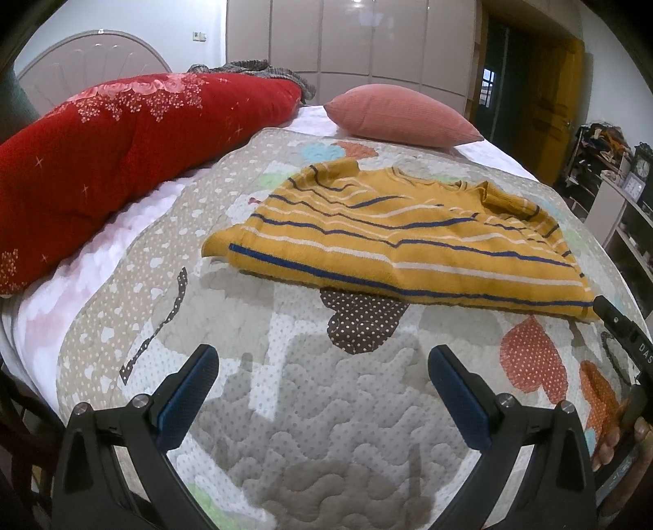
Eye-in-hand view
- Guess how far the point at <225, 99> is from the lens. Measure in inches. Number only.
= 15
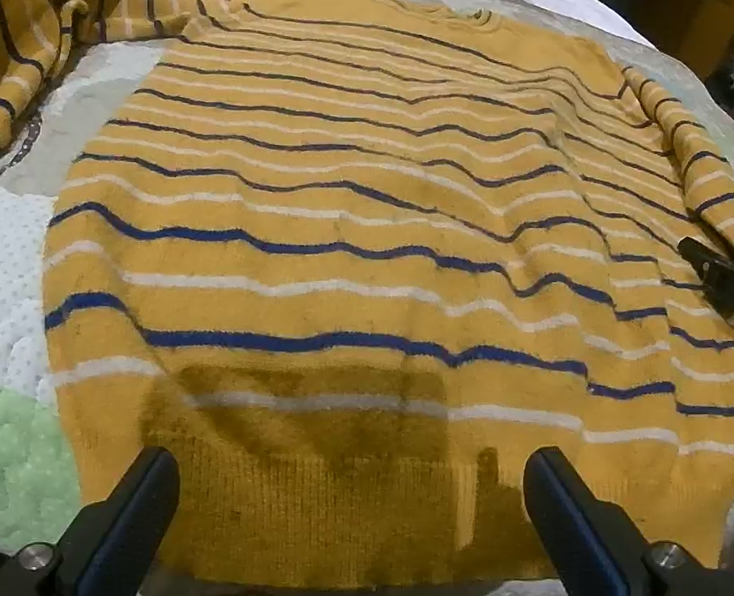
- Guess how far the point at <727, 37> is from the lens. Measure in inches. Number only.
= 72
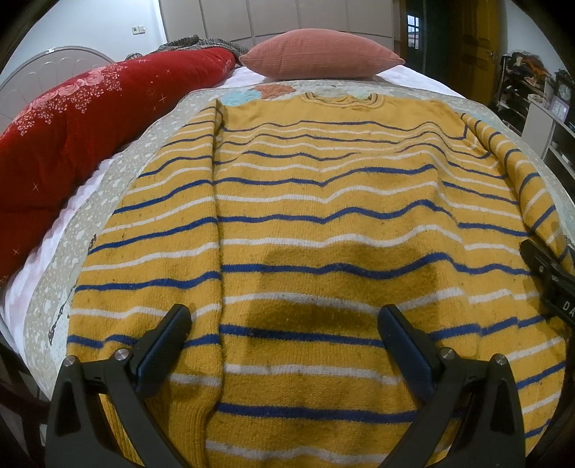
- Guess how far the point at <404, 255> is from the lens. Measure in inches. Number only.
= 4
